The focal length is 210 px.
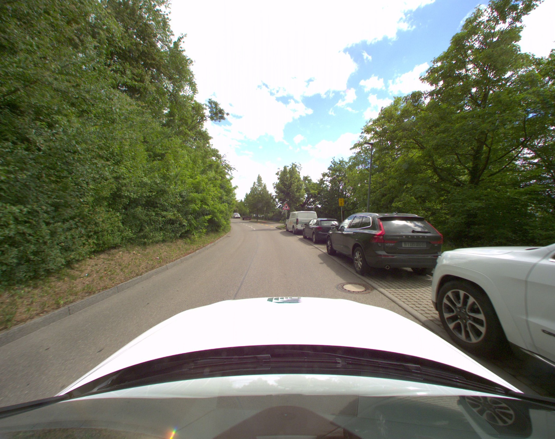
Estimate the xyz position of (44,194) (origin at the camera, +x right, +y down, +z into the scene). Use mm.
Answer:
(-4290, -420, 3765)

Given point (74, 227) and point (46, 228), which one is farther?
point (74, 227)

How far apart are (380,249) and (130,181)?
22.3ft

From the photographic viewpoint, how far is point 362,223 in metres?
5.69

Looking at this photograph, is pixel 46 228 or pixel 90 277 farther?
pixel 90 277

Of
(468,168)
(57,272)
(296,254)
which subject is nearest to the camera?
(57,272)

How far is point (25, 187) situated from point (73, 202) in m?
0.76

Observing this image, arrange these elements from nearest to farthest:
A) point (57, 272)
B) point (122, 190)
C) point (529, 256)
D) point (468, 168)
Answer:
point (529, 256)
point (57, 272)
point (122, 190)
point (468, 168)

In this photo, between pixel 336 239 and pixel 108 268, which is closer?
pixel 108 268

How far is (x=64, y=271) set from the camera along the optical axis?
4.09 m

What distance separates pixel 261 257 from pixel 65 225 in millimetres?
5569

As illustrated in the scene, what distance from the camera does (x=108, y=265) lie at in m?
5.00

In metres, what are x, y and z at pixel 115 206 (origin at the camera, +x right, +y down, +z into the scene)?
(-4.66, -0.33, 5.84)

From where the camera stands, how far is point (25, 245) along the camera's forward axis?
3540 millimetres

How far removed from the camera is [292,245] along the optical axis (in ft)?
37.1

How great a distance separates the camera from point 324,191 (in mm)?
40824

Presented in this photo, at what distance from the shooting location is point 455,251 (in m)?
2.56

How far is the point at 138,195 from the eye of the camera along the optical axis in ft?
21.5

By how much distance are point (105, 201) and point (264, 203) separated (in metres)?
36.7

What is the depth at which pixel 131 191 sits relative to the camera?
21.2ft

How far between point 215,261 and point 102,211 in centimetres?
346

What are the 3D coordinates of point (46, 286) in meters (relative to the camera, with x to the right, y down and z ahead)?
(-4.06, 1.16, 3.59)

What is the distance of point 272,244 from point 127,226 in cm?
720
